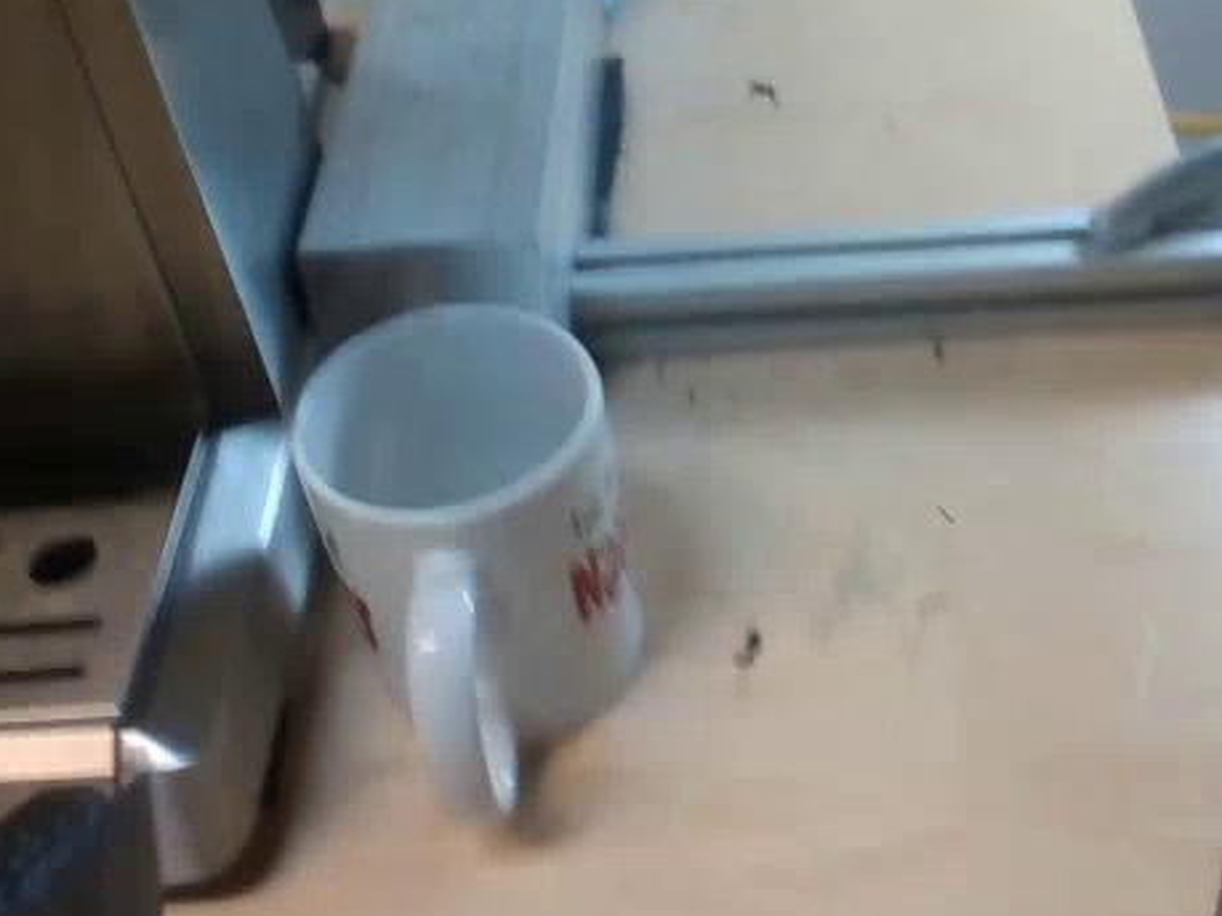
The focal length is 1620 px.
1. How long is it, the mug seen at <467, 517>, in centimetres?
12.5cm
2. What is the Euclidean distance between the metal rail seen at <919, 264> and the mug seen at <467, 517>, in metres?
0.215m
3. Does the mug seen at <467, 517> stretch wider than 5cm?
yes
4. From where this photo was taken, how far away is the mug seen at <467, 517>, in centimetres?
39.3cm
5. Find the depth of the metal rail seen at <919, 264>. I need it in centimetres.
54.1cm
